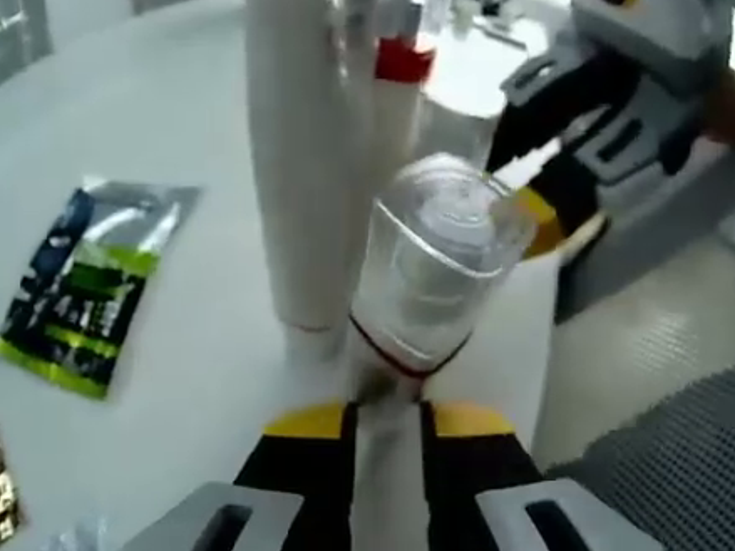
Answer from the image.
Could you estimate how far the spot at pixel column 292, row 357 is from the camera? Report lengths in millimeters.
168 mm.
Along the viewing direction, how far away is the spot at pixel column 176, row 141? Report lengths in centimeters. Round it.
27 cm.
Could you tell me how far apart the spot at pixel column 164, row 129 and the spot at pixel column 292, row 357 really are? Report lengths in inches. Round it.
10 in.
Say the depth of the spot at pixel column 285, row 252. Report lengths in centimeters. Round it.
11 cm.
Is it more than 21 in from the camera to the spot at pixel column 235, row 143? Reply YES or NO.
NO.
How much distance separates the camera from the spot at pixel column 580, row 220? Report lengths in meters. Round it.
0.12 m.
